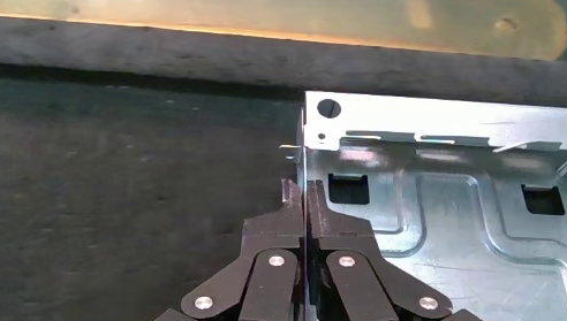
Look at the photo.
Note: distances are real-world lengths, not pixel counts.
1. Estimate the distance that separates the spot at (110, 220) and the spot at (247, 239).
Looks like 6.0 centimeters.
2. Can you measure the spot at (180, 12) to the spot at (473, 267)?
approx 14.0 centimeters
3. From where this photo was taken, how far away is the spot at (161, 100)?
18.0 centimeters, roughly.
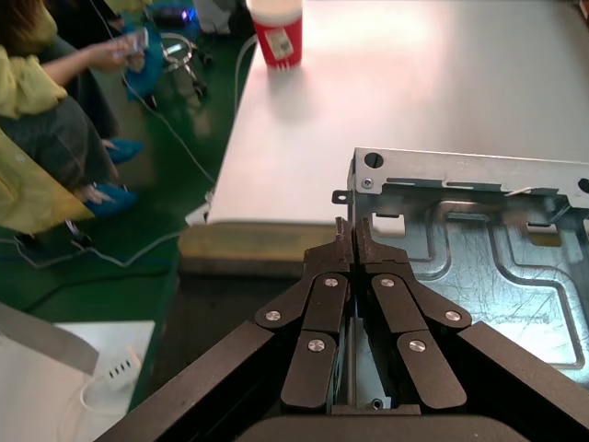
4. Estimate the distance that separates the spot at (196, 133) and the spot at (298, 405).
Looks like 181.6 centimeters.
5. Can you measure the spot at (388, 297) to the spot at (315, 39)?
approx 69.2 centimeters
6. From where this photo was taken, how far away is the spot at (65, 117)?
110.0 centimeters, roughly.
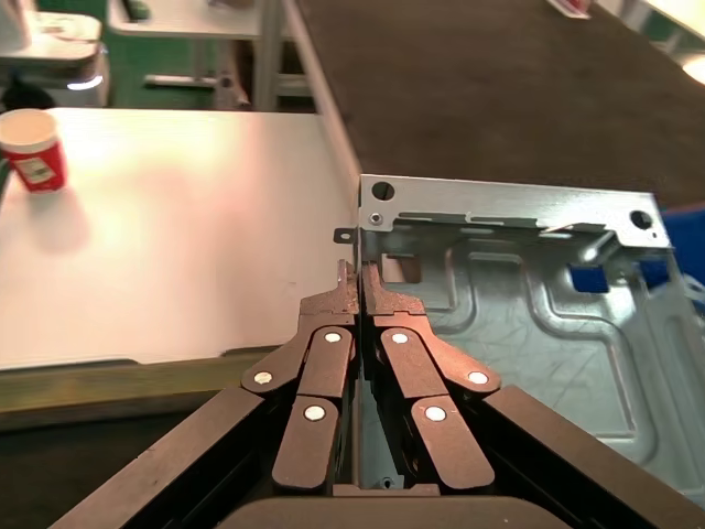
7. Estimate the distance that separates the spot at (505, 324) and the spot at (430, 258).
Looks like 3.5 centimeters.
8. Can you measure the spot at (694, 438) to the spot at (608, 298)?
approx 5.1 centimeters
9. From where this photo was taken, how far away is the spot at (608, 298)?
17.9 centimeters, roughly.
